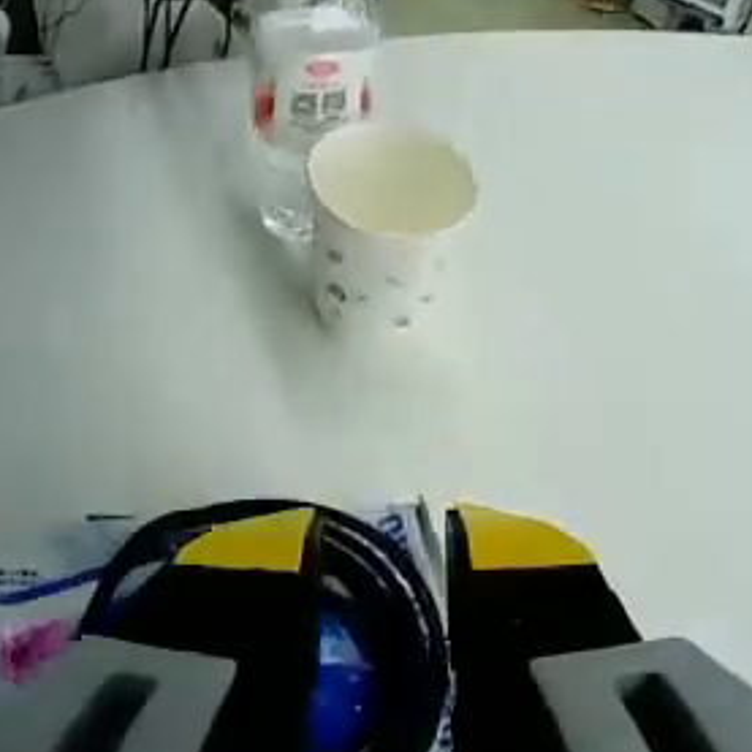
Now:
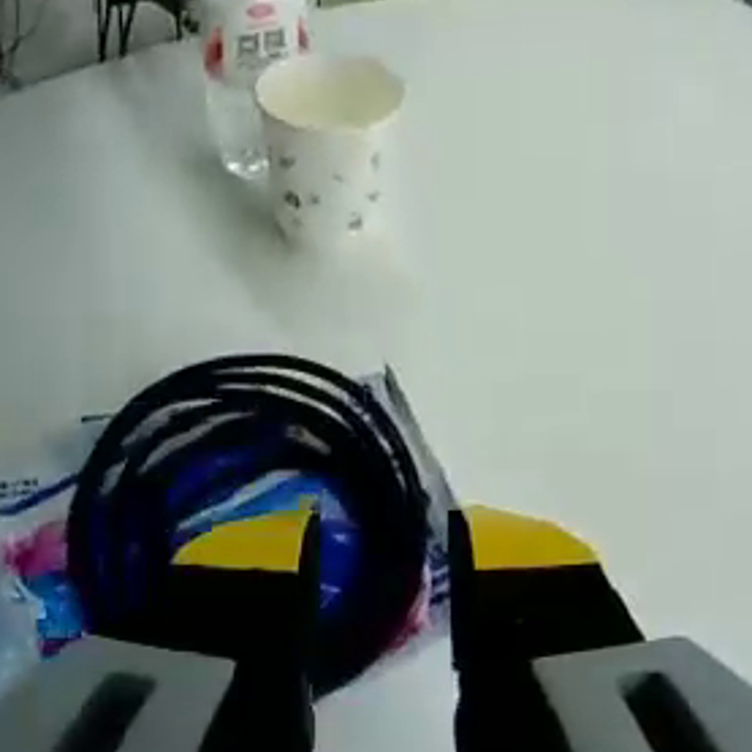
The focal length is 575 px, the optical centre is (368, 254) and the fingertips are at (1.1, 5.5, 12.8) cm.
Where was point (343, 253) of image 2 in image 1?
[386, 349]
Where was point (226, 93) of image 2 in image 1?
[274, 152]
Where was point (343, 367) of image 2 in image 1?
[373, 506]
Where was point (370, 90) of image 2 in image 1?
[438, 187]
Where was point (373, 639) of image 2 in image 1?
out of view
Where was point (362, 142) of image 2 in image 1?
[424, 248]
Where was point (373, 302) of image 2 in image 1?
[414, 407]
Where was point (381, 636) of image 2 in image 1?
out of view
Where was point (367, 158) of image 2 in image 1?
[427, 263]
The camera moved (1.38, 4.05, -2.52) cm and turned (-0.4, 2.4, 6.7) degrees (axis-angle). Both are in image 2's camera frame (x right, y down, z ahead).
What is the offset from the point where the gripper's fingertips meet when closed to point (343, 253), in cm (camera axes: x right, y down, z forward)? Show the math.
Match in image 1: (386, 349)
Lens distortion: small
With the camera's turn undone = (386, 349) rotated by (0.4, -2.4, -6.7) degrees = (373, 343)
Parallax in y = 343 − 253 = 90 px
Pixels from centre = 343 − 254 = 89 px
Depth = (focal length × move down − pixels from centre × move ahead) ÷ parallax = (575 × 4.05 − 89 × (-2.52)) ÷ 90 = (2328.75 − (-224.28)) ÷ 90 = 2553.03 ÷ 90 = 28.4 cm
Right of the camera = (x − centre x) × depth ÷ focal length = (343 − 368) × 28.4 ÷ 575 = -1.2 cm
Down from the camera = (y − centre y) × depth ÷ focal length = (253 − 254) × 28.4 ÷ 575 = 0.0 cm
From the fingertips = (right, down, depth) − fingertips = (-1.2, 0.0, 28.4) − (1.1, 5.5, 12.8) = (-2.3, -5.5, 15.6) cm
Would closing now pinch that exact spot? no
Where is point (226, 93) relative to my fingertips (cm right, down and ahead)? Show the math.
Match in image 1: (274, 152)
Lens distortion: too large to triangulate
Depth ≈ 28.5 cm
Right of the camera ≈ -7.4 cm
Down from the camera ≈ -8.4 cm
From the fingertips = (right, down, depth) − fingertips = (-7.4, -8.4, 28.5) − (1.1, 5.5, 12.8) = (-8.5, -13.9, 15.7) cm
Would closing now pinch that exact spot? no
